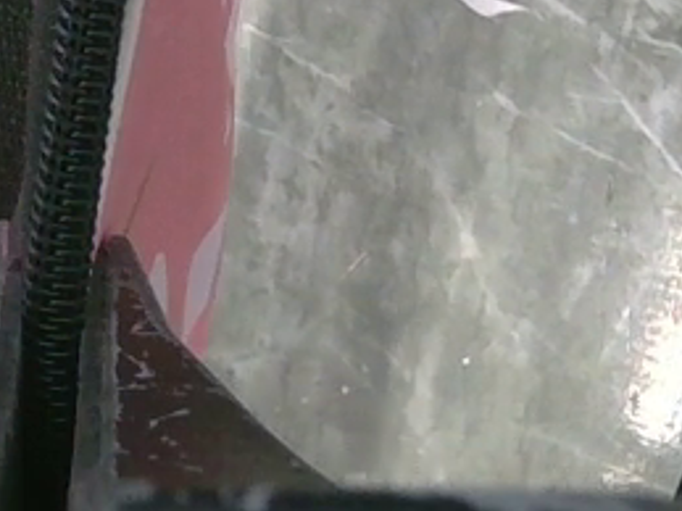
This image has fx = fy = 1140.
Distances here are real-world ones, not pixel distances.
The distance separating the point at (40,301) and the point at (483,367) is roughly 332 millimeters.
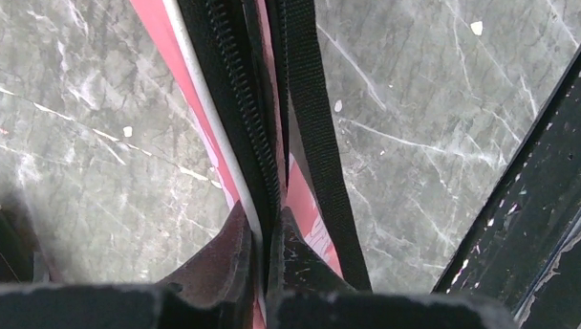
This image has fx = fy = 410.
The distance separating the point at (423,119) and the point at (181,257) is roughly 200 millimeters.
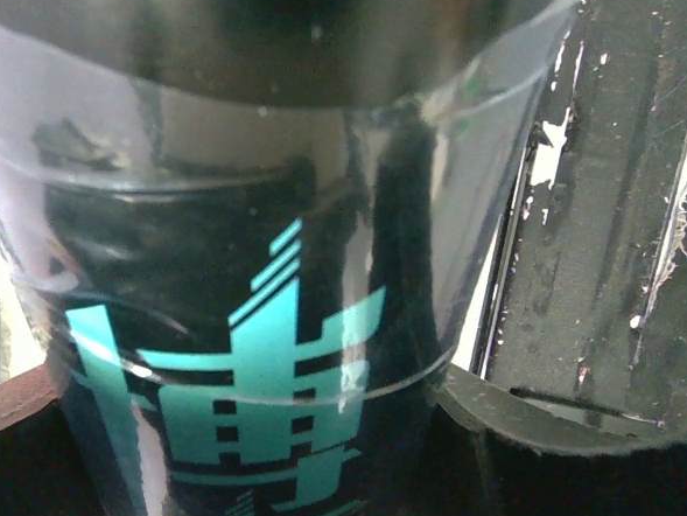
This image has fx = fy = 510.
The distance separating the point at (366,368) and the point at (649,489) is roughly 31 millimeters.
